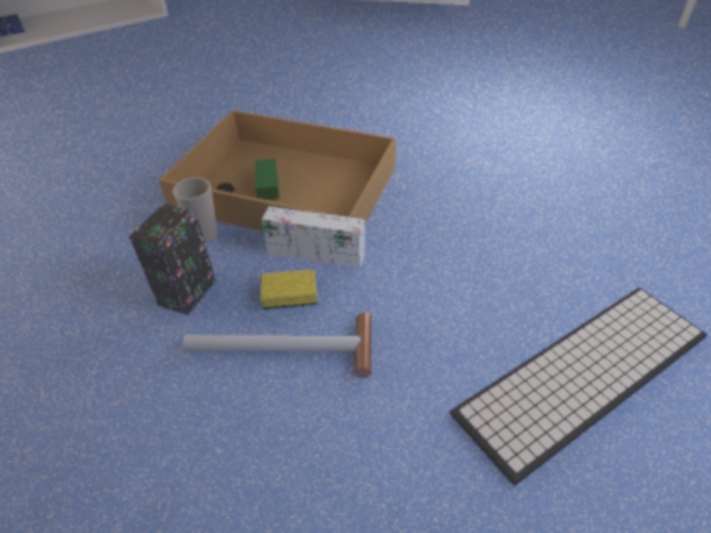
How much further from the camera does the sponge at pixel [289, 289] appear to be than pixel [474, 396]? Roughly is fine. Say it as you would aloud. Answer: fourteen centimetres
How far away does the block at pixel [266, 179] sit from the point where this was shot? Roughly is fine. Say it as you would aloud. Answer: one hundred twelve centimetres
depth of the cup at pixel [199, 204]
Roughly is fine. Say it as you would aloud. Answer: ninety-six centimetres
